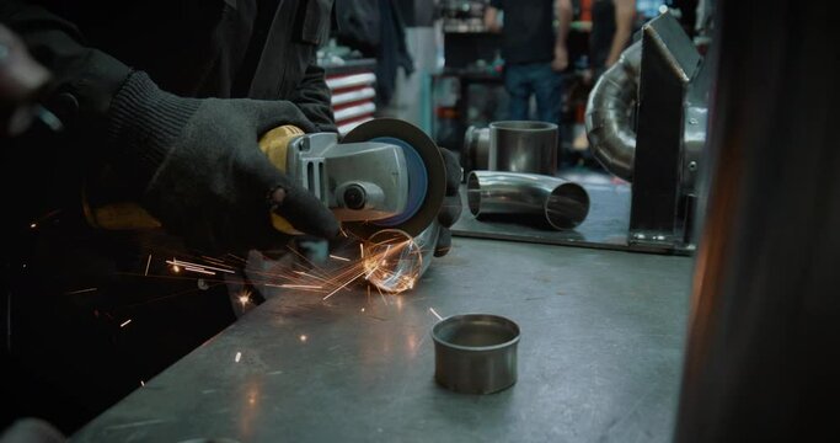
what depth is the stainless steel pipe at <615, 113> at
Measure in centimetres.
=> roughly 142.4 cm
what depth is the black work glove at <212, 167> at
Measure in centimetres.
=> roughly 89.7 cm
what depth is the short metal tube at <528, 197> at
Measure in centimetres.
=> roughly 133.4 cm
what depth is the knit cuff at
Measure in centimetres.
=> roughly 89.8 cm
what depth is the angle grinder at
Measure in centimetres.
=> roughly 97.6 cm
what depth is the grinder cutting disc at <417, 175> at
Measure in centimetres.
=> roughly 102.2 cm
